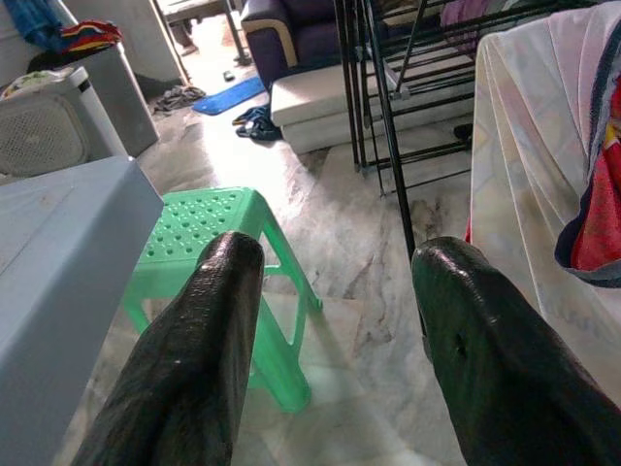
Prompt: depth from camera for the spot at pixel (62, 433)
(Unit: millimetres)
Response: Looks like 178 millimetres.

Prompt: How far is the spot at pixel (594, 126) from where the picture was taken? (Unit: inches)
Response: Looks like 11.1 inches.

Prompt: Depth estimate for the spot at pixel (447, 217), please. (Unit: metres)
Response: Estimated at 1.194 metres.

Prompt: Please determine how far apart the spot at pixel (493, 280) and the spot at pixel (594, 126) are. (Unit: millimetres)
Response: 282 millimetres

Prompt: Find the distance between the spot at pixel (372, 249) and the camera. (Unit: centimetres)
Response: Its depth is about 116.8 centimetres.

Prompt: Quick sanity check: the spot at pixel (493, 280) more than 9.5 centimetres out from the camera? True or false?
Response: false

